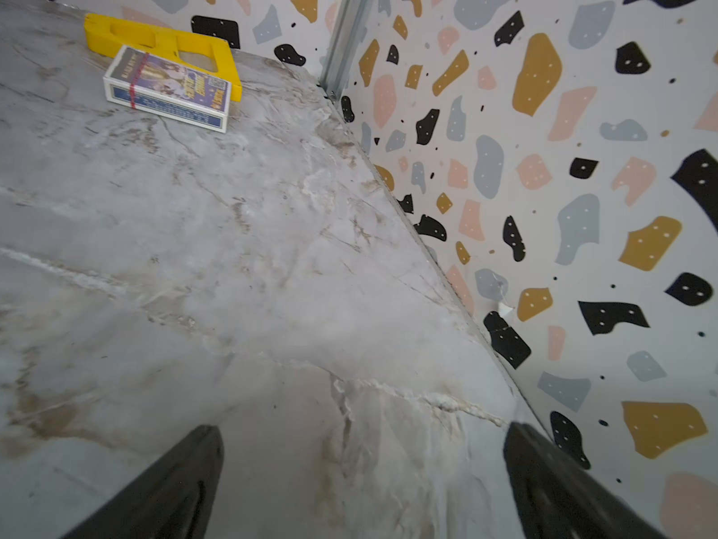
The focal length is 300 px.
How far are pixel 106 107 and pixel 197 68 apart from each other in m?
0.090

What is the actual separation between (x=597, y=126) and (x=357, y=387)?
269 mm

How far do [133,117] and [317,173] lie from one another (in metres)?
0.156

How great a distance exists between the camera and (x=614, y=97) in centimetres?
23.1

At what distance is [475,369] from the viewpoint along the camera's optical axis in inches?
9.74

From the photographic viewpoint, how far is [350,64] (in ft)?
1.547

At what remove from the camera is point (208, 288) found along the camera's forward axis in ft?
0.637

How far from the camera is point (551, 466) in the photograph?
0.075 meters

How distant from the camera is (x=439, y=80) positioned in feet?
1.154

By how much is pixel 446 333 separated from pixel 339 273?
10.4cm

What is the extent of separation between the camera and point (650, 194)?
222 millimetres

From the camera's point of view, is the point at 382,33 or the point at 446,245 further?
the point at 382,33

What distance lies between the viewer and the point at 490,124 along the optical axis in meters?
0.311

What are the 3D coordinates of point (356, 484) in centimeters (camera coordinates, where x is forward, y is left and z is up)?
(16.5, 0.1, -10.9)

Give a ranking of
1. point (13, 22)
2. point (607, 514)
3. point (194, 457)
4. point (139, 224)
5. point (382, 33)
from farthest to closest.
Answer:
point (382, 33) → point (13, 22) → point (139, 224) → point (194, 457) → point (607, 514)

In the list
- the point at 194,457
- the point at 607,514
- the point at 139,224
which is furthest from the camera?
the point at 139,224

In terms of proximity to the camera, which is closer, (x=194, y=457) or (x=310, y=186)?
(x=194, y=457)

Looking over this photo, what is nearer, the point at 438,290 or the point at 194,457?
the point at 194,457

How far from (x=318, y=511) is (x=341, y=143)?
33.0 cm

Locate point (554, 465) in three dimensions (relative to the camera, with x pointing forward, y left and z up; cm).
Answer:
(7.5, -4.9, -4.6)

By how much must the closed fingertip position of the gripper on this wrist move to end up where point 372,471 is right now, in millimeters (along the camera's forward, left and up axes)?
(77, -5, -57)

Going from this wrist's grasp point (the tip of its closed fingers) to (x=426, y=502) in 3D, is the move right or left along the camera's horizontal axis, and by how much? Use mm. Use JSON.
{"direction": "right", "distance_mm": 37}

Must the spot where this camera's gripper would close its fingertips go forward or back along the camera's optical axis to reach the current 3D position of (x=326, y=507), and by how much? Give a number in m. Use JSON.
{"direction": "forward", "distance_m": 0.058}

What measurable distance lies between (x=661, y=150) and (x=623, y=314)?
0.389 ft

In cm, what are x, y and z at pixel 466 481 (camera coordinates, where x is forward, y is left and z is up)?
(19.1, -6.8, -12.6)

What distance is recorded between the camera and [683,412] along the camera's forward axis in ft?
0.729

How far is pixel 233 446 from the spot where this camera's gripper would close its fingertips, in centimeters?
9.3
